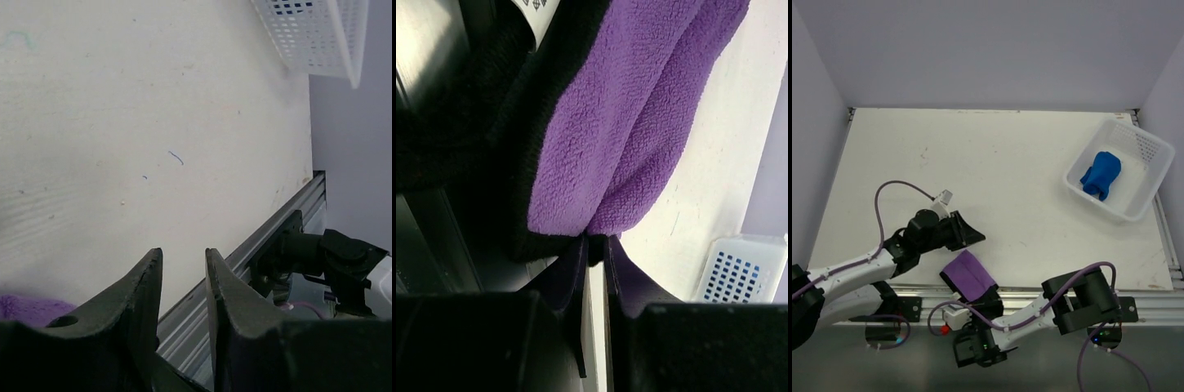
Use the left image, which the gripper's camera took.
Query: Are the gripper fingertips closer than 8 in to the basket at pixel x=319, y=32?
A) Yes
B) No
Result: B)
